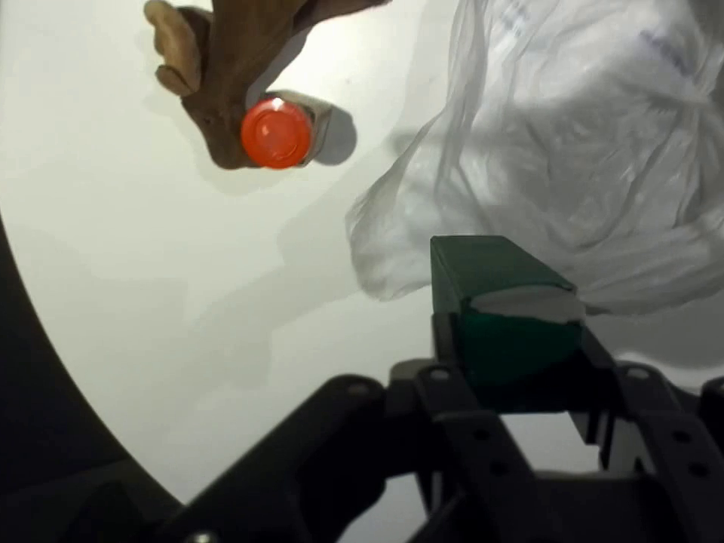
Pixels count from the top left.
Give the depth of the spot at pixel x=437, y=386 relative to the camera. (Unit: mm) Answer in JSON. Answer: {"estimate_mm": 121}
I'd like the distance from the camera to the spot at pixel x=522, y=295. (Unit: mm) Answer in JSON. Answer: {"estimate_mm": 150}
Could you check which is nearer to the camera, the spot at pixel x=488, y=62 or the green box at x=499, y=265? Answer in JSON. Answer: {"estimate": "green box at x=499, y=265"}
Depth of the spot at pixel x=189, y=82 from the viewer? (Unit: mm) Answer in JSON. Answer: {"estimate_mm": 402}
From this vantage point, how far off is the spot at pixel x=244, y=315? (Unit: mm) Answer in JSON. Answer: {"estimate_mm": 528}
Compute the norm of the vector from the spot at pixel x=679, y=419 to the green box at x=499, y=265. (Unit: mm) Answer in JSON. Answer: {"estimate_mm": 91}
